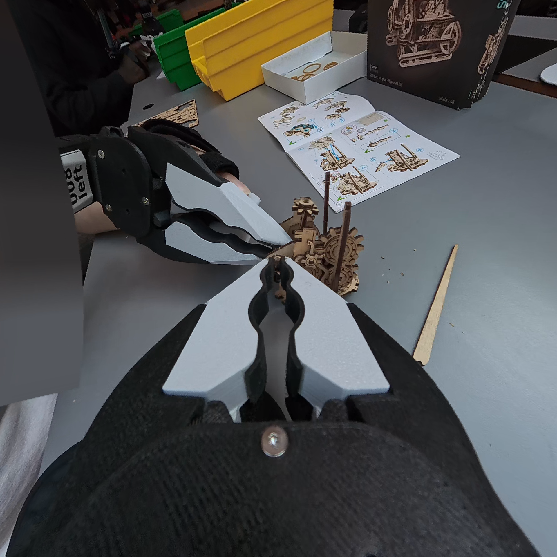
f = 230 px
the dark kit box seen at column 428, row 51 camera range (m) ... 0.284
the partly built wooden gear model seen at column 334, row 253 depth value (m) ... 0.150
estimated 3D distance, the open instruction leaflet seen at column 355, row 150 to the wooden stick seen at column 437, row 304 (m) ... 0.219
